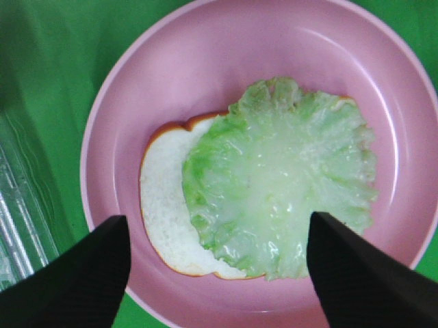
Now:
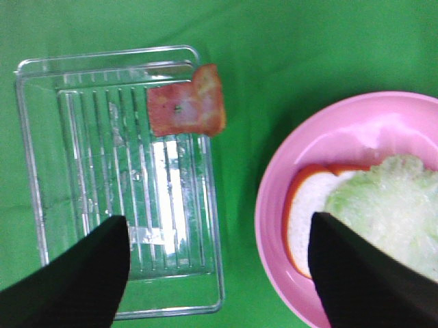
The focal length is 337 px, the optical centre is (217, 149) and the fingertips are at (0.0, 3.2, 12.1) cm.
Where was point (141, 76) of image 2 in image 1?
out of view
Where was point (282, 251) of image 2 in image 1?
[151, 248]
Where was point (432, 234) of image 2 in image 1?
[332, 176]
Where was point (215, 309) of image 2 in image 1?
out of view
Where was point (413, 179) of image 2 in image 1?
[289, 110]
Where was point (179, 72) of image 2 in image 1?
out of view
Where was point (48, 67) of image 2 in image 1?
out of view
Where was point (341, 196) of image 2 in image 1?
[200, 156]
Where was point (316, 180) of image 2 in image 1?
[163, 142]
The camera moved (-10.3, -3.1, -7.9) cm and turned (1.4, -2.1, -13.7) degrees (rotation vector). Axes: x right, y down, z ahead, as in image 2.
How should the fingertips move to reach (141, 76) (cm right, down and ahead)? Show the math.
In image 1: out of view, so can't triangulate
Estimated depth ≈ 28.9 cm
Right of the camera = (x - centre x) × depth / focal length = (141 - 217) × 28.9 / 337 = -6.5 cm
Down from the camera = (y - centre y) × depth / focal length = (76 - 149) × 28.9 / 337 = -6.3 cm
Offset = (right, down, depth) - fingertips = (-6.5, -6.3, 28.9) - (0.0, 3.2, 12.1) = (-6.5, -9.5, 16.8) cm
If I closed now, would that point be between the fingertips? no
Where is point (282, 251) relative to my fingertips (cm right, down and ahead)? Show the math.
In image 1: (151, 248)
Lens distortion: small
Corrected for the turn = (151, 248) rotated by (-1.4, 2.1, 13.7) degrees = (141, 239)
Shift in x = 141 - 282 = -141 px
Pixels from centre = 141 - 217 = -76 px
Depth = (focal length × move right - pixels from centre × move ahead) / shift = (337 × (-10.3) - (-76) × (-7.9)) / (-141) = (-3471.1 - 600.4) / (-141) = -4071.5 / (-141) = 28.9 cm
Right of the camera = (x - centre x) × depth / focal length = (282 - 217) × 28.9 / 337 = 5.6 cm
Down from the camera = (y - centre y) × depth / focal length = (251 - 149) × 28.9 / 337 = 8.7 cm
Offset = (right, down, depth) - fingertips = (5.6, 8.7, 28.9) - (0.0, 3.2, 12.1) = (5.6, 5.5, 16.8) cm
If I closed now, would that point be between the fingertips? no
